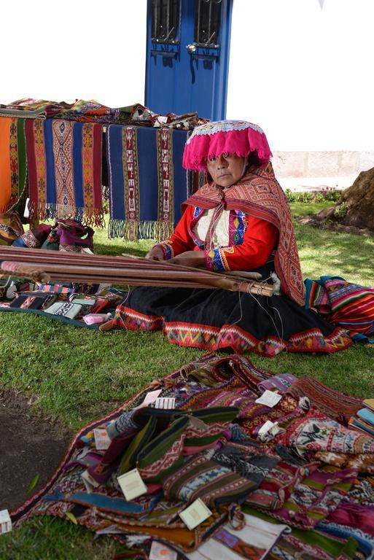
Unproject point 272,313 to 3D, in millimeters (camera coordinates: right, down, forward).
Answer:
(467, 182, 3162)

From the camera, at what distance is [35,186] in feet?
14.7

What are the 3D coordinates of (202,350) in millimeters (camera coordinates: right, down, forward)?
(83, 383, 3145)

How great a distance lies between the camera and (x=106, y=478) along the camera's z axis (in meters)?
1.81

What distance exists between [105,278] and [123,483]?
0.98 meters

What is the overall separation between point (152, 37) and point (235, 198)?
4286mm

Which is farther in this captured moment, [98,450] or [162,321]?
[162,321]

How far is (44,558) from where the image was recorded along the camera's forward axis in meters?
1.63

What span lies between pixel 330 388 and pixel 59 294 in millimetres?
1991

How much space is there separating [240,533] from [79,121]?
137 inches

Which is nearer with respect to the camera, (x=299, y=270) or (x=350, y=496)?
(x=350, y=496)

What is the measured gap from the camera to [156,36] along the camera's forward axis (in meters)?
6.67

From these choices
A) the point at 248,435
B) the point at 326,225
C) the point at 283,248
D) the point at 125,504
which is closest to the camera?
the point at 125,504

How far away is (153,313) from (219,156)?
973 mm

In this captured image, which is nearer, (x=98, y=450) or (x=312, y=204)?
(x=98, y=450)

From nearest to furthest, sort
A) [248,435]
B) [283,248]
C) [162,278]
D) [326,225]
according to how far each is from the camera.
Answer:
[248,435] → [162,278] → [283,248] → [326,225]

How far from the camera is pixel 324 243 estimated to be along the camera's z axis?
6.08m

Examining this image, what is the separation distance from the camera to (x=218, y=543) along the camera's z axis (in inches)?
62.7

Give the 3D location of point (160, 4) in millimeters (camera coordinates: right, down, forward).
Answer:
(-308, -3149, 6590)

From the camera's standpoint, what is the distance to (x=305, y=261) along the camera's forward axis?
5.36 m

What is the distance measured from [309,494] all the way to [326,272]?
11.1ft

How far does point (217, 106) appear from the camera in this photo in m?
6.97

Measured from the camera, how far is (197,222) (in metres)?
3.48
